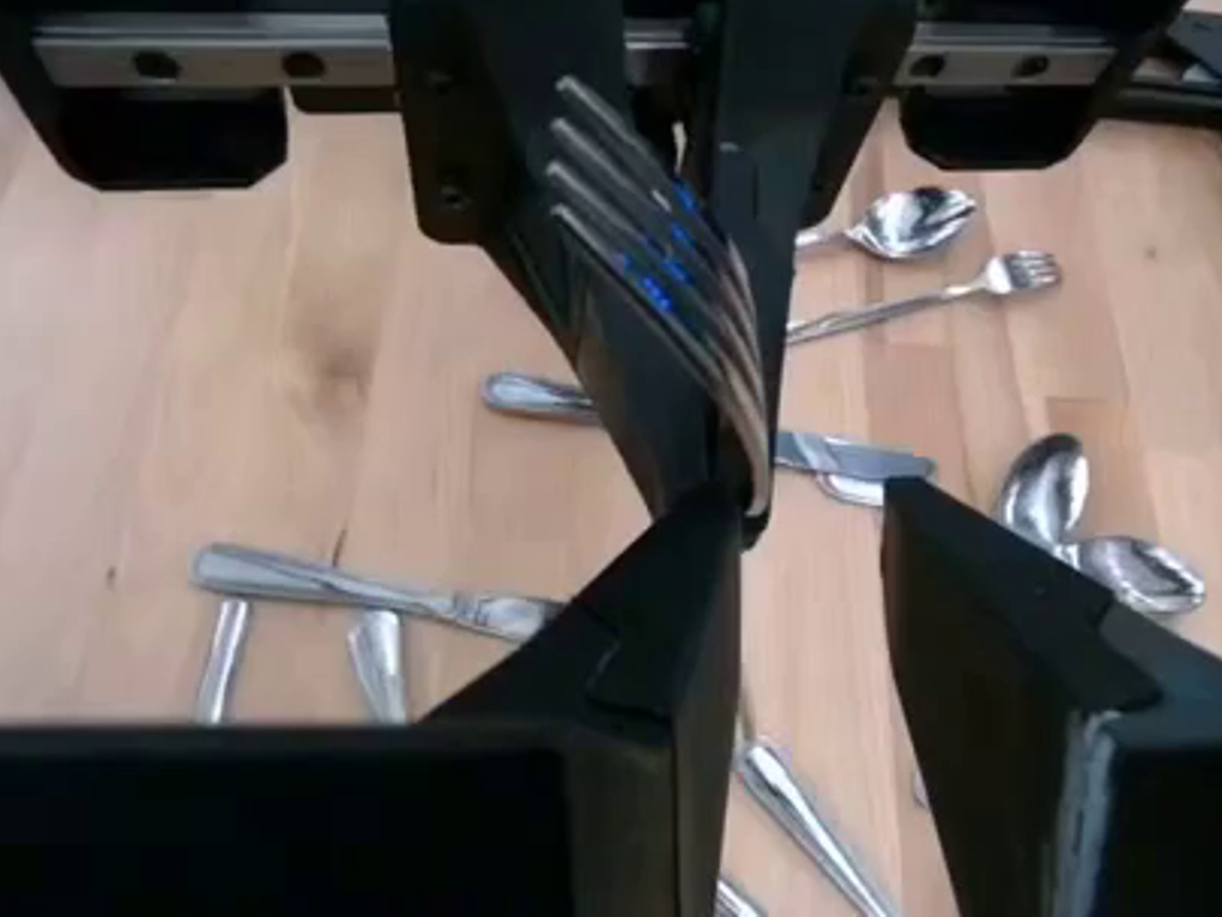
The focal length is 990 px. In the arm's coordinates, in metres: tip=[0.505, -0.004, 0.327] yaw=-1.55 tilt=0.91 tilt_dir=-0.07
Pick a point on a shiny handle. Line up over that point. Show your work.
Shiny handle: pixel (775, 791)
Where the gripper would land: (650, 846)
Offset right in the image ≈ 0.050 m
Offset up in the image ≈ 0.021 m
Image right, in the arm's axes = (cos(yaw), sin(yaw)) = (cos(-1.55), sin(-1.55)) = (0.021, -1.000)
Image up, in the arm's axes = (-sin(yaw), cos(yaw)) = (1.000, 0.021)
Move = offset right · image right + offset up · image up = 0.050 · (0.021, -1.000) + 0.021 · (1.000, 0.021) = (0.022, -0.050) m
Goal = tip + move = (0.505, -0.004) + (0.022, -0.050) = (0.527, -0.054) m
Length of the move = √(0.022² + (-0.050)²) = 0.055 m
Already lined up (within 0.02 m)? 0.055 ≥ 0.02, so no
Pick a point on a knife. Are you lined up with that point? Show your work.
Knife: pixel (527, 397)
Where the gripper would land: (650, 846)
Offset right in the image ≈ -0.064 m
Offset up in the image ≈ 0.188 m
Image right, in the arm's axes = (cos(yaw), sin(yaw)) = (cos(-1.55), sin(-1.55)) = (0.021, -1.000)
Image up, in the arm's axes = (-sin(yaw), cos(yaw)) = (1.000, 0.021)
Move = offset right · image right + offset up · image up = -0.064 · (0.021, -1.000) + 0.188 · (1.000, 0.021) = (0.187, 0.068) m
Goal = tip + move = (0.505, -0.004) + (0.187, 0.068) = (0.692, 0.064) m
Length of the move = √(0.187² + 0.068²) = 0.199 m
Lined up (within 0.02 m)? 0.199 ≥ 0.02, so no
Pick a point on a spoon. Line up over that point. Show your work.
Spoon: pixel (918, 219)
Where the gripper would land: (650, 846)
Offset right in the image ≈ 0.133 m
Offset up in the image ≈ 0.307 m
Image right, in the arm's axes = (cos(yaw), sin(yaw)) = (cos(-1.55), sin(-1.55)) = (0.021, -1.000)
Image up, in the arm's axes = (-sin(yaw), cos(yaw)) = (1.000, 0.021)
Move = offset right · image right + offset up · image up = 0.133 · (0.021, -1.000) + 0.307 · (1.000, 0.021) = (0.310, -0.127) m
Goal = tip + move = (0.505, -0.004) + (0.310, -0.127) = (0.815, -0.131) m
Length of the move = √(0.310² + (-0.127)²) = 0.335 m
Already lined up (within 0.02 m)? 0.335 ≥ 0.02, so no
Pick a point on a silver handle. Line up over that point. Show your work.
Silver handle: pixel (845, 322)
Where the gripper would land: (650, 846)
Offset right in the image ≈ 0.091 m
Offset up in the image ≈ 0.244 m
Image right, in the arm's axes = (cos(yaw), sin(yaw)) = (cos(-1.55), sin(-1.55)) = (0.021, -1.000)
Image up, in the arm's axes = (-sin(yaw), cos(yaw)) = (1.000, 0.021)
Move = offset right · image right + offset up · image up = 0.091 · (0.021, -1.000) + 0.244 · (1.000, 0.021) = (0.246, -0.086) m
Goal = tip + move = (0.505, -0.004) + (0.246, -0.086) = (0.751, -0.090) m
Length of the move = √(0.246² + (-0.086)²) = 0.261 m
Already lined up (within 0.02 m)? 0.261 ≥ 0.02, so no
